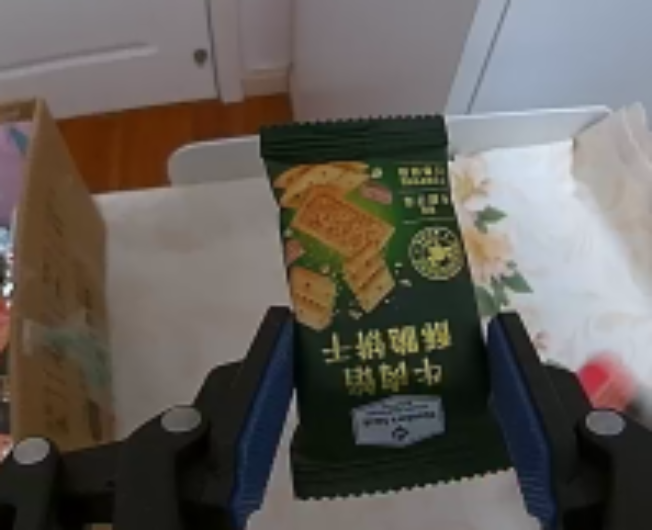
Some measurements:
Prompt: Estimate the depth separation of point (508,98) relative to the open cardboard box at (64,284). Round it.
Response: By about 13 centimeters.

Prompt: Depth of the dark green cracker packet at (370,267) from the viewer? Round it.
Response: Estimated at 12 centimeters.

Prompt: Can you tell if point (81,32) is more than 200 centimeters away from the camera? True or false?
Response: false

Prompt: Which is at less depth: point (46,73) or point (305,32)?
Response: point (305,32)

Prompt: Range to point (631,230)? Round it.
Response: About 27 centimeters.

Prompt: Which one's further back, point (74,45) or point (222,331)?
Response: It's point (74,45).

